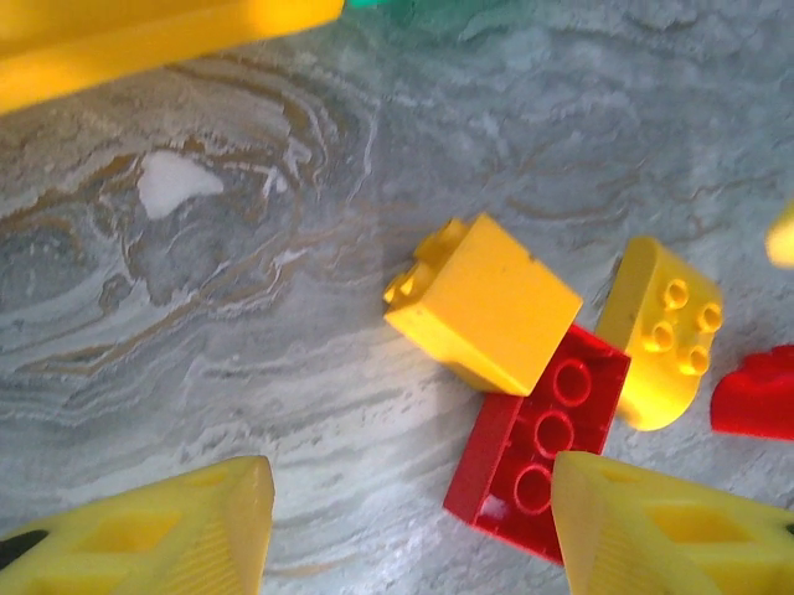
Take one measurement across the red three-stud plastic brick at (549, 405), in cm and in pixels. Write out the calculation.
Physical span: about 6.3 cm
Endpoints: (501, 538), (579, 326)
Apparent span = sqrt((579 - 501)^2 + (538 - 326)^2) = 226 px
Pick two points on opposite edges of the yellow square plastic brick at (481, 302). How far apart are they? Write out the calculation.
Physical span: about 4.9 cm
Endpoints: (414, 252), (551, 355)
Apparent span = sqrt((551 - 414)^2 + (355 - 252)^2) = 171 px
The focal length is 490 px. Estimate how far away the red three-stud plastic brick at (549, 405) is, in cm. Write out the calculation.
Depth = focal length * physical span / apparent span = 490 * 6.3 / 226 = 13.7 cm
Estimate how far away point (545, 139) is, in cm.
17.7
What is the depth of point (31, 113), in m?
0.126
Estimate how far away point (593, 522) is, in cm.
7.4
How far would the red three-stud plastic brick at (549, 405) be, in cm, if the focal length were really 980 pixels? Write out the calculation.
Depth = focal length * physical span / apparent span = 980 * 6.3 / 226 = 27.3 cm
